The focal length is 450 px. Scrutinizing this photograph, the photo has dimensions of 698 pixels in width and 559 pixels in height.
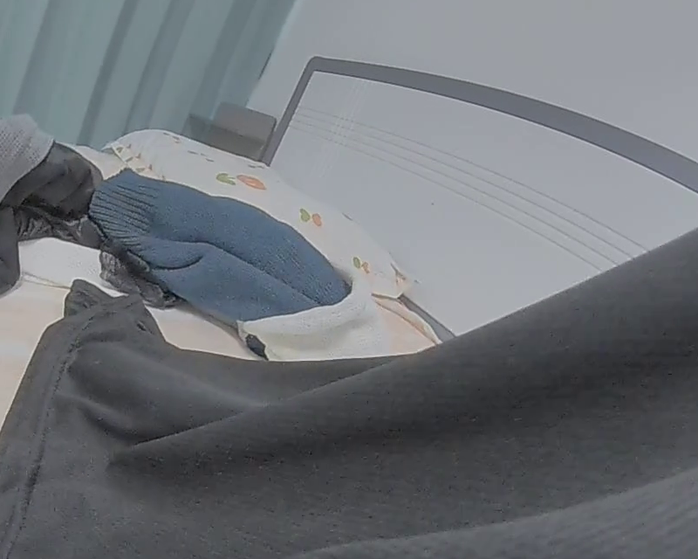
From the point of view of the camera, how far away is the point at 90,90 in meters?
1.20

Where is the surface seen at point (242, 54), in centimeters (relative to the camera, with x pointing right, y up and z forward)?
(-31.6, 78.0, 151.2)

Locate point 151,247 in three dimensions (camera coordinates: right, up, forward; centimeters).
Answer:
(-15.9, 3.2, 35.6)

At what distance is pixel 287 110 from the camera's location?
132.5 centimetres

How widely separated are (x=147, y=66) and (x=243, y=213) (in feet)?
4.09

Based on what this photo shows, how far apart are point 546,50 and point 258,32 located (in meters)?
1.01

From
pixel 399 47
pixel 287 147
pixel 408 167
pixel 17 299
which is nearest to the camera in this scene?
pixel 17 299

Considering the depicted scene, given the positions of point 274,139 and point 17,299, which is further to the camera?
point 274,139

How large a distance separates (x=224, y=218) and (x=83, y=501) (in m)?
0.28

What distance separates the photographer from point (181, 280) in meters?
0.36

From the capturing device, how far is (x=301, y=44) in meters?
1.42

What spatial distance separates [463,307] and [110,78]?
1.20 meters

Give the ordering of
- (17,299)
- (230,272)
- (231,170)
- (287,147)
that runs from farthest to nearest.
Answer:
(287,147)
(231,170)
(230,272)
(17,299)

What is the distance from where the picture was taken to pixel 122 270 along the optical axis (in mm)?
354

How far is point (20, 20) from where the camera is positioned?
98.8cm

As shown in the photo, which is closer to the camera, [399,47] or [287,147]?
[399,47]

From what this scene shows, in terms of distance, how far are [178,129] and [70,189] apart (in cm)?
132.0

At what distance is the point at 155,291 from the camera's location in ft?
1.19

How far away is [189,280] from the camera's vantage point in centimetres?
36.3

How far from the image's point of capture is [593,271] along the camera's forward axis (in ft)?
2.27

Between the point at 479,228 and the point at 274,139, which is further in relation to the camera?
the point at 274,139

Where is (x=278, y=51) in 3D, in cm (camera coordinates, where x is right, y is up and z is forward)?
(-19.2, 76.8, 150.6)

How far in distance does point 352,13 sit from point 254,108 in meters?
0.45
